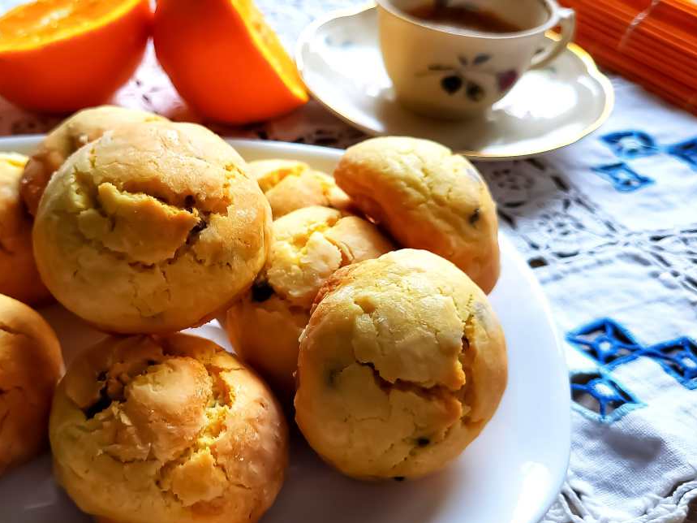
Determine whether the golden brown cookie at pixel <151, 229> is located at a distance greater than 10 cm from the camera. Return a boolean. True
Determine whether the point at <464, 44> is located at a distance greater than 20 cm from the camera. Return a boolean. True
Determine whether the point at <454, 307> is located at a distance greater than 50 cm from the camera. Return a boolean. False
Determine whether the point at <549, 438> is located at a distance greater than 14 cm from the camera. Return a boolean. True
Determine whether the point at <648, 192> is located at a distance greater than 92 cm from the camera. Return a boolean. False
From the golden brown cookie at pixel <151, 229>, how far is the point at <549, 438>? 12.7 cm.
